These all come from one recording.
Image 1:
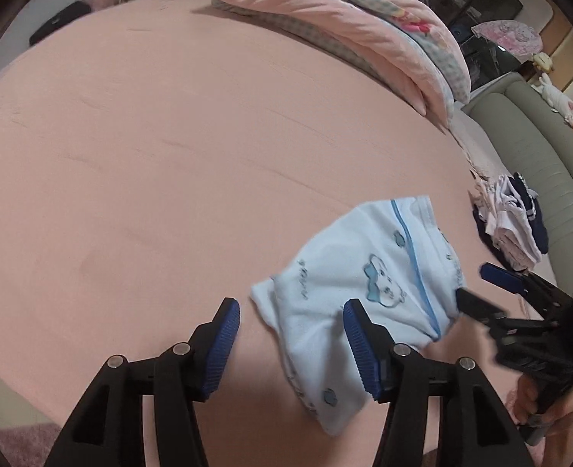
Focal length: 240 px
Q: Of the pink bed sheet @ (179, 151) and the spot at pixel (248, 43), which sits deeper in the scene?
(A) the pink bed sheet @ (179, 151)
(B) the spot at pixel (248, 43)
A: (B) the spot at pixel (248, 43)
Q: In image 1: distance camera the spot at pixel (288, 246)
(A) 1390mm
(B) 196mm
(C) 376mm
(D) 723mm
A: (B) 196mm
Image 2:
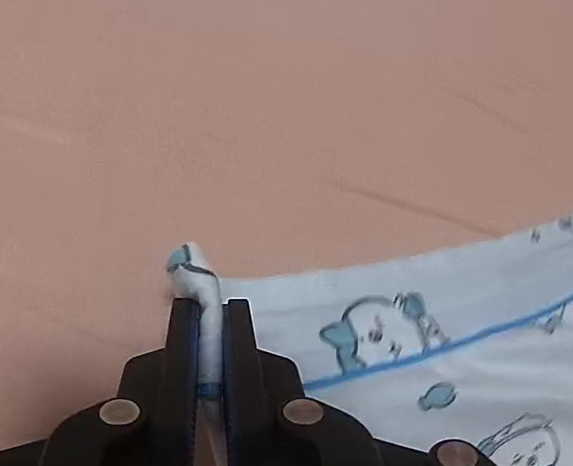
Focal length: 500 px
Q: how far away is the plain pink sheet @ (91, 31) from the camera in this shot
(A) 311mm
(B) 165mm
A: (B) 165mm
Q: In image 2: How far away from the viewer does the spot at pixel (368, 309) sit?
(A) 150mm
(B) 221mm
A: (A) 150mm
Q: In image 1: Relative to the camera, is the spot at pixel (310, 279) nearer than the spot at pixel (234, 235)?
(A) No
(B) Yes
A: (B) Yes
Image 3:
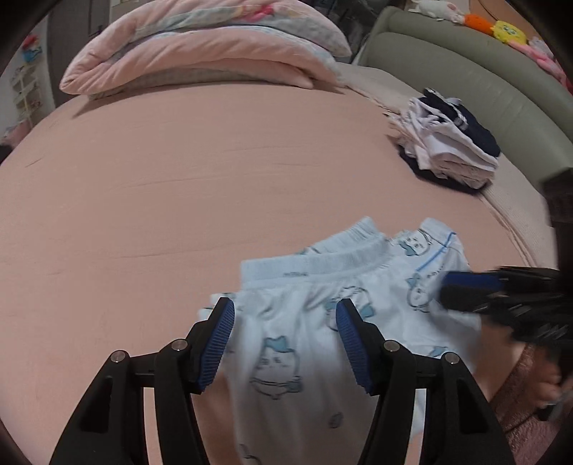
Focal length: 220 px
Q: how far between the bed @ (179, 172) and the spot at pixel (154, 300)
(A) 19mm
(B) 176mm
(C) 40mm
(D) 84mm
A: (B) 176mm
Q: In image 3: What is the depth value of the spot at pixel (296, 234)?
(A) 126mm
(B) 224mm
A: (B) 224mm
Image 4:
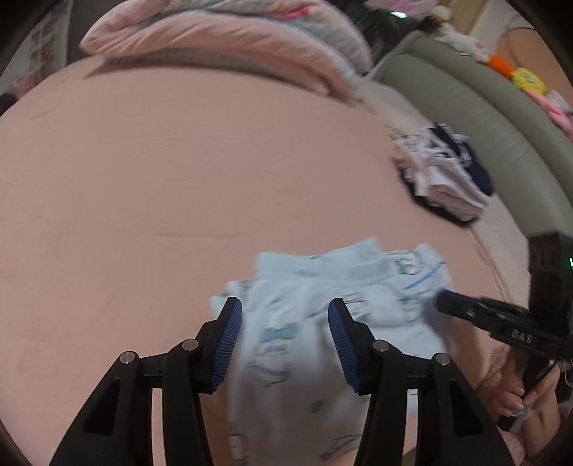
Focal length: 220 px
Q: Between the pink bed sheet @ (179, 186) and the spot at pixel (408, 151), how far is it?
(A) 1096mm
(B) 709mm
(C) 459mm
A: (C) 459mm
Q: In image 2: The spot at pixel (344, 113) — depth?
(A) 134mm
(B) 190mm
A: (B) 190mm
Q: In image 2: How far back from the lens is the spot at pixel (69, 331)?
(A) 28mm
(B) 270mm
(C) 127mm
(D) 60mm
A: (C) 127mm
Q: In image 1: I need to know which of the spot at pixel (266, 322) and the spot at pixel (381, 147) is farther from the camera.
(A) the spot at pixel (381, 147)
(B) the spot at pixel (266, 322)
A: (A) the spot at pixel (381, 147)
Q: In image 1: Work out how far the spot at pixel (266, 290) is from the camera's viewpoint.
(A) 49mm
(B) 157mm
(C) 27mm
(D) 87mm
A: (B) 157mm
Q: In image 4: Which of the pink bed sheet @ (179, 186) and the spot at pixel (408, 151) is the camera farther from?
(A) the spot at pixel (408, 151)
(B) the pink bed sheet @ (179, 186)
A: (A) the spot at pixel (408, 151)
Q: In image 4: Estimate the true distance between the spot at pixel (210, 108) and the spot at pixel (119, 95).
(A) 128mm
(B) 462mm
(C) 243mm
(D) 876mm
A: (C) 243mm
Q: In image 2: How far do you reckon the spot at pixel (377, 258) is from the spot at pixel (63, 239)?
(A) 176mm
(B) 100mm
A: (B) 100mm
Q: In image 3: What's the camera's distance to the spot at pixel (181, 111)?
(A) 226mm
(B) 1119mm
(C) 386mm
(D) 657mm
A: (C) 386mm
